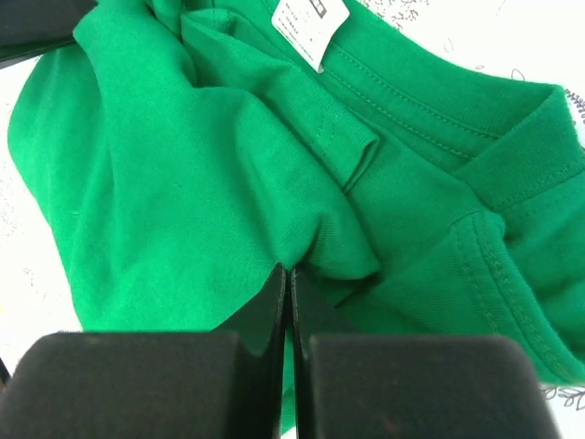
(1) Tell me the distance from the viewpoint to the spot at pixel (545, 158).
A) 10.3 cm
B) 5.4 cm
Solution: A
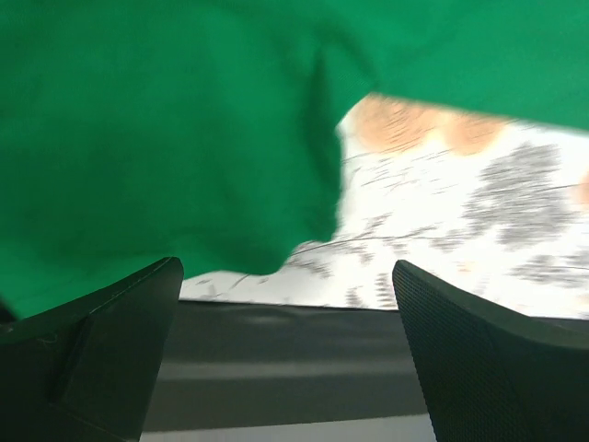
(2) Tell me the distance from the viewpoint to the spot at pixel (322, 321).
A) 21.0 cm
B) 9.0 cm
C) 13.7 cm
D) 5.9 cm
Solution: A
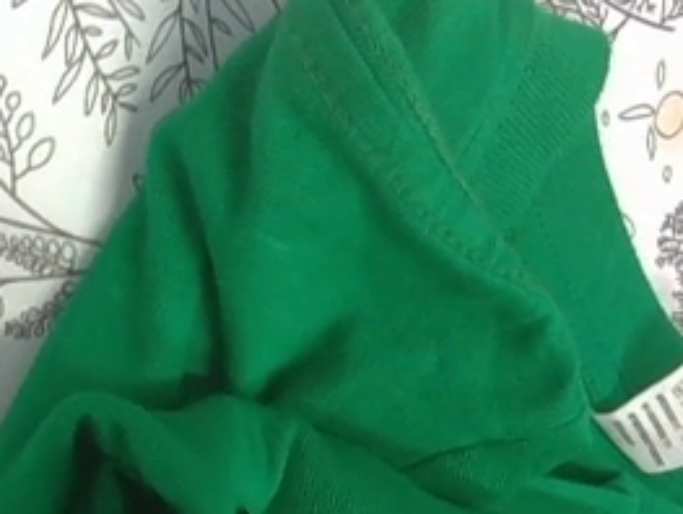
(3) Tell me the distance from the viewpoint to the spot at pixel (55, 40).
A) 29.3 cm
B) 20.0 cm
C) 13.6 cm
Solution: C
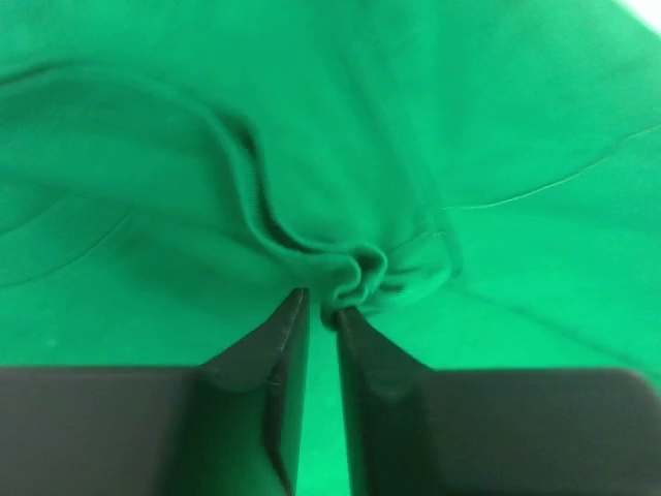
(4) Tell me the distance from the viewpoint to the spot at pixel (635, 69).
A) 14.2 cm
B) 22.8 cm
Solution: A
